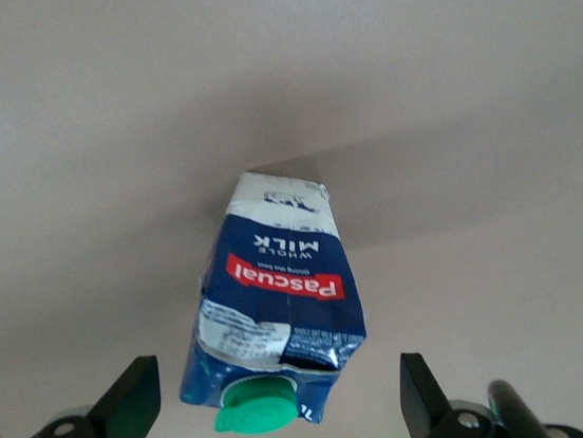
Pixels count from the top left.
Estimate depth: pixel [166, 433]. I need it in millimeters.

479 mm

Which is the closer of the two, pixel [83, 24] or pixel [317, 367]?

pixel [317, 367]

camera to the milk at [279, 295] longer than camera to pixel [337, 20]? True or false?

false

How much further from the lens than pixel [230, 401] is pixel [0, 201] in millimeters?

195 mm

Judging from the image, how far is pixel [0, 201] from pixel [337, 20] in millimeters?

326 mm

